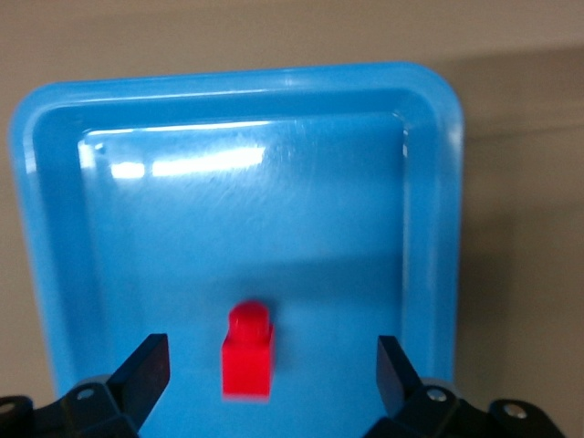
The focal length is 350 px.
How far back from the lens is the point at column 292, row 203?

232mm.

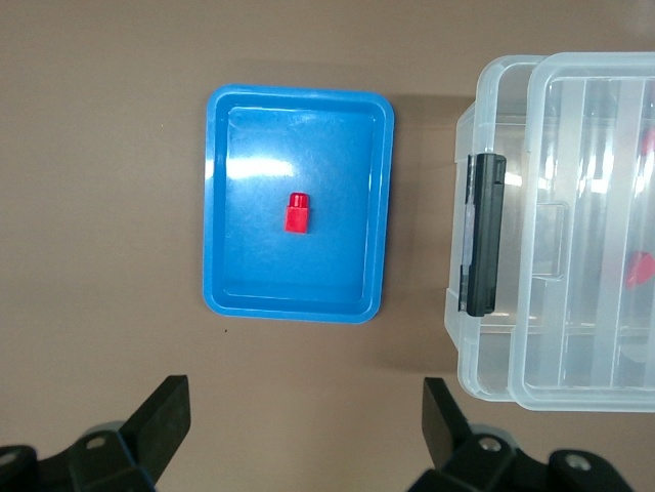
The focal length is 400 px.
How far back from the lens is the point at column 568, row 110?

439mm.

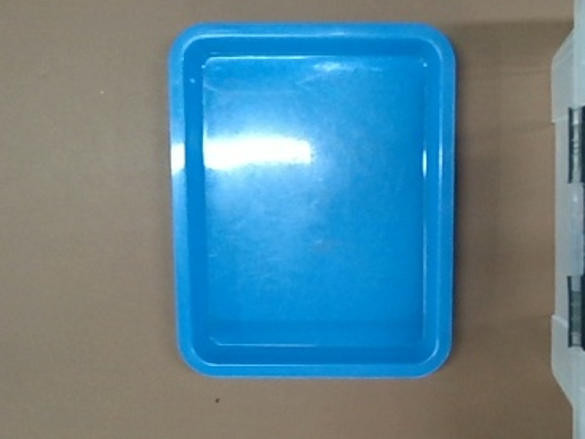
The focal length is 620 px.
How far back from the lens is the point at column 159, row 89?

622mm.

